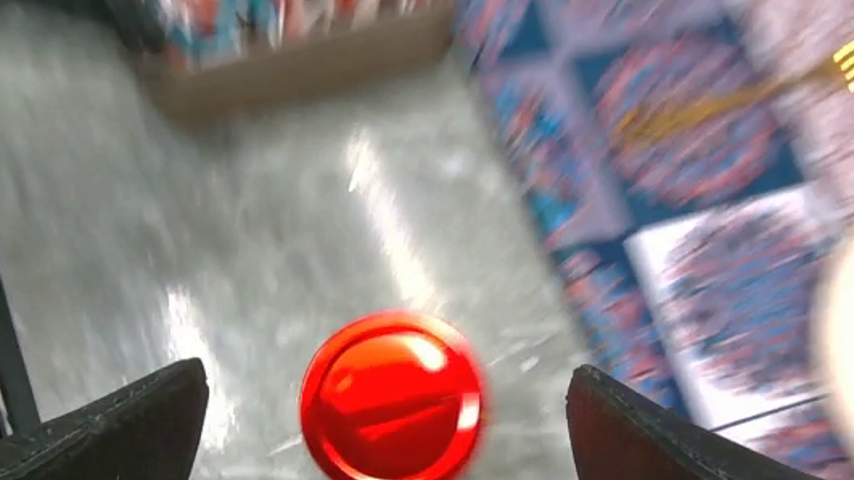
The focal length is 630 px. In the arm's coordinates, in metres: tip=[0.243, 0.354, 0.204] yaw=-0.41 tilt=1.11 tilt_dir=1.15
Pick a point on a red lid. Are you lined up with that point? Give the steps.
Red lid: pixel (390, 398)
Going straight down, the gripper lands at: (388, 399)
Gap right in the image ≈ 0.001 m
Gap up in the image ≈ 0.000 m
Image right, in the arm's axes = (cos(yaw), sin(yaw)) = (cos(-0.41), sin(-0.41)) = (0.917, -0.399)
Image up, in the arm's axes = (-sin(yaw), cos(yaw)) = (0.399, 0.917)
Move = gap right × image right + gap up × image up = 0.001 × (0.917, -0.399) + 0.000 × (0.399, 0.917) = (0.001, 0.000) m
Target = tip + move = (0.243, 0.354) + (0.001, 0.000) = (0.244, 0.354) m
Length of the move = √(0.001² + 0.000²) = 0.001 m
Lined up (within 0.02 m)? 0.001 < 0.02, so yes
